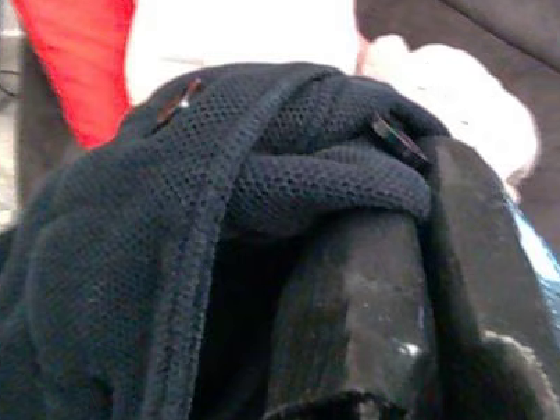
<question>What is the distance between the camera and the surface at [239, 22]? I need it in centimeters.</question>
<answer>Around 71.2 cm</answer>
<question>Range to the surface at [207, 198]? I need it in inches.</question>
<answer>Around 2.7 in</answer>
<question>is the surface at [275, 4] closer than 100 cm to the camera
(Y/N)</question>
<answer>Y</answer>
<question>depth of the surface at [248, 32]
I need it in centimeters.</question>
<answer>Around 71.7 cm</answer>
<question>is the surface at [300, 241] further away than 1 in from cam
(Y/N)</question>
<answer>Y</answer>
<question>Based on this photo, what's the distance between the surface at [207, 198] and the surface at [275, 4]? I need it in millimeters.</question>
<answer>Around 726 mm</answer>
